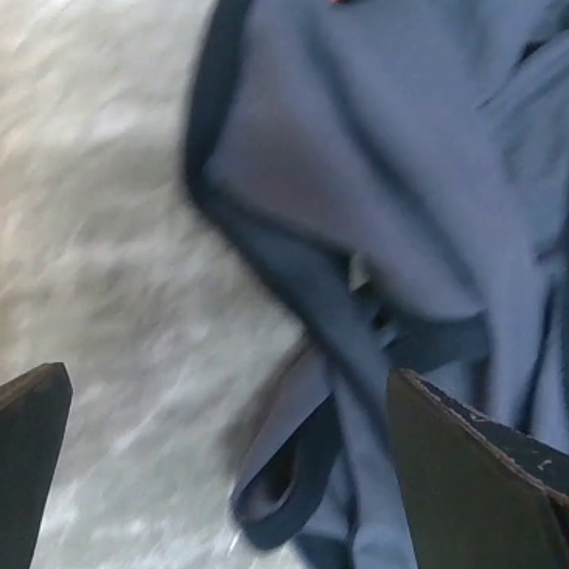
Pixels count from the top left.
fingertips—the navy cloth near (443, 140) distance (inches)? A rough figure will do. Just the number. 4
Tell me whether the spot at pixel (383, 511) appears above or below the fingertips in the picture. below
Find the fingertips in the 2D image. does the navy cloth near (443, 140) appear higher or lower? higher
